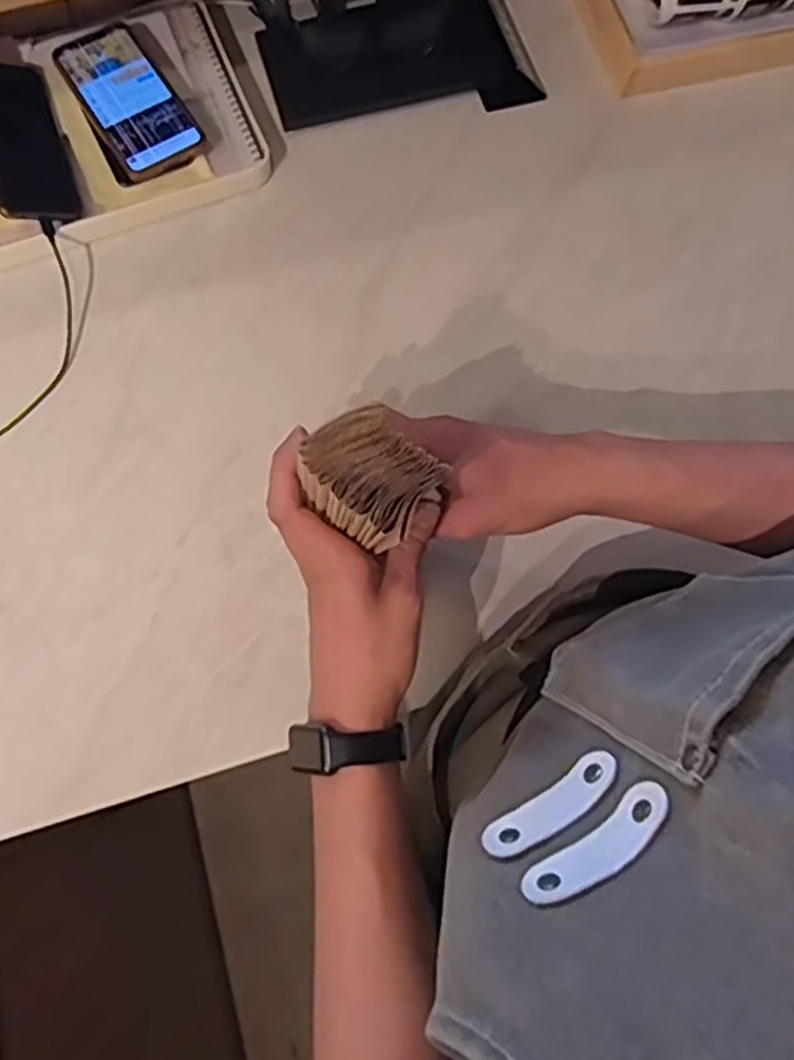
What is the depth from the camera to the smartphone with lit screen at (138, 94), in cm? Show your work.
Edges: (94, 30), (170, 172)
True size parallel to the image plane ≈ 14.6 cm
Size in pixels = √((170 - 94)² + (172 - 30)²) = 161 px
Focal length ≈ 750 px
Distance from the camera = focal length · true size / size in pixels = 750 · 14.6 / 161 = 68.0 cm
